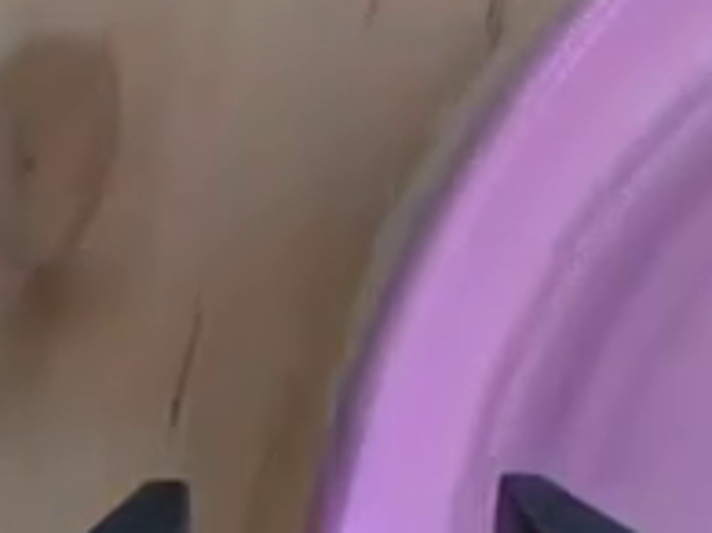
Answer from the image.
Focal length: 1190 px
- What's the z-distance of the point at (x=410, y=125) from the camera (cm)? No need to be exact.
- Approximately 14 cm
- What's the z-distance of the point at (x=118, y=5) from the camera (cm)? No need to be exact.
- Approximately 12 cm
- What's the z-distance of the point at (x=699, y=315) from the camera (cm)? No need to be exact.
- Approximately 15 cm
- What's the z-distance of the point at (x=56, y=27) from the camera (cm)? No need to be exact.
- Approximately 12 cm
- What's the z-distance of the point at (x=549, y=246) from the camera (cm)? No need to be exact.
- Approximately 13 cm
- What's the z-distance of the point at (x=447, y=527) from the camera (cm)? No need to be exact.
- Approximately 13 cm
